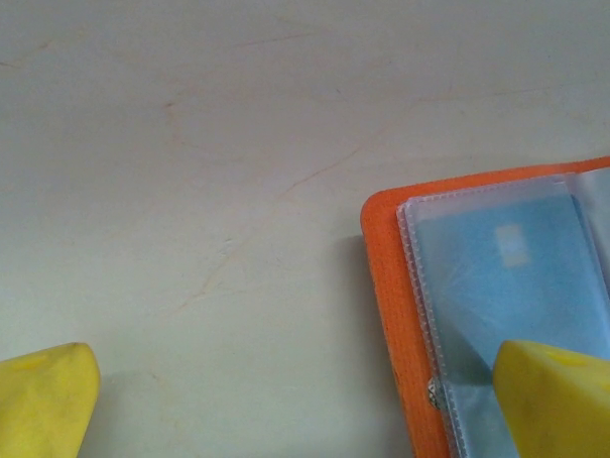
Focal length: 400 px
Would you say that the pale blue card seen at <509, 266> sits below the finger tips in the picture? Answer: no
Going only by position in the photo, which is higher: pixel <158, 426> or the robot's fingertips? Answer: the robot's fingertips
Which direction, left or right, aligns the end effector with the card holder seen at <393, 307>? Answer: right
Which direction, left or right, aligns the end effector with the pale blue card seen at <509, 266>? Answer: right
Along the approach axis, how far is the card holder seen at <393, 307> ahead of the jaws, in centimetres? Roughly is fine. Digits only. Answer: 1
